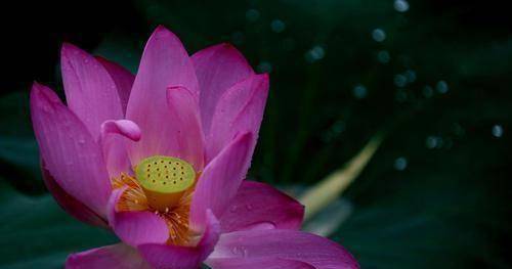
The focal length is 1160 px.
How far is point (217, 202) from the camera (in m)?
0.58
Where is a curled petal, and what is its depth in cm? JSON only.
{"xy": [69, 150], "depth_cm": 57.4}
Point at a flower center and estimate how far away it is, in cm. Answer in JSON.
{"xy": [161, 193], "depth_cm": 61.3}
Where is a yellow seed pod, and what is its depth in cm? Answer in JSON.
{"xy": [164, 180], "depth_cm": 60.9}
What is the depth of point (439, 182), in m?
0.79
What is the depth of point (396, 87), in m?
0.84
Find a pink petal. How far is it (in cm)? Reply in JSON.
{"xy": [153, 93], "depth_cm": 63.7}
